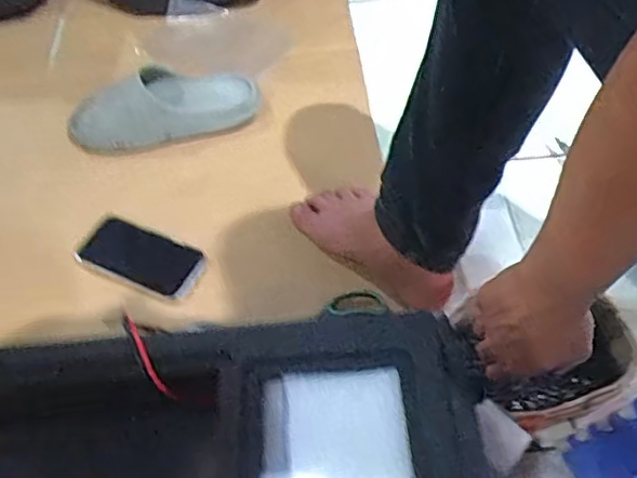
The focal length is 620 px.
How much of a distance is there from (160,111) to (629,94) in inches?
27.70

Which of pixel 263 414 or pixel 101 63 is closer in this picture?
pixel 263 414

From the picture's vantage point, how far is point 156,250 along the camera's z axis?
793mm

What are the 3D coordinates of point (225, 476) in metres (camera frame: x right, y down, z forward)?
(-0.060, 0.152, 0.399)

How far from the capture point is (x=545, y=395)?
661 millimetres

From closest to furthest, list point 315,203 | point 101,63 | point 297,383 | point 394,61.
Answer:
point 297,383, point 315,203, point 101,63, point 394,61

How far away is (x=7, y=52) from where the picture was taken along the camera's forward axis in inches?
40.05

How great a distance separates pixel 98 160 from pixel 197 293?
0.934 ft

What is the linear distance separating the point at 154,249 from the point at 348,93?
46.7 centimetres

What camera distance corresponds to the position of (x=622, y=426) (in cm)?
54.4

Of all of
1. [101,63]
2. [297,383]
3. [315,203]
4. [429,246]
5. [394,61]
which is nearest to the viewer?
[297,383]

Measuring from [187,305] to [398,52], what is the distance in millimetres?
702

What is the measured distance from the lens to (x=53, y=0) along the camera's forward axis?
107.2 cm

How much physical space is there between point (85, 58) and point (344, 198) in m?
0.55

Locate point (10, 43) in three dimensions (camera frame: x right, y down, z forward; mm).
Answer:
(-504, -319, 1017)

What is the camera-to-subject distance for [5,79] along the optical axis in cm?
103.0

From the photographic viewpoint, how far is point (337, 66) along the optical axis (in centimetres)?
104.6

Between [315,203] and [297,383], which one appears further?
[315,203]

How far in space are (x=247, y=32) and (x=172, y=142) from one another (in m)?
0.28

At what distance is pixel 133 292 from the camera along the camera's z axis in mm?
768

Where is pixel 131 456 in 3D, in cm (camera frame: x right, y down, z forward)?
(-12.8, 14.9, 42.6)

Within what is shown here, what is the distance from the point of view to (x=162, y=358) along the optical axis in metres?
0.40

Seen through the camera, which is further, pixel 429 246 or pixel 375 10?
pixel 375 10
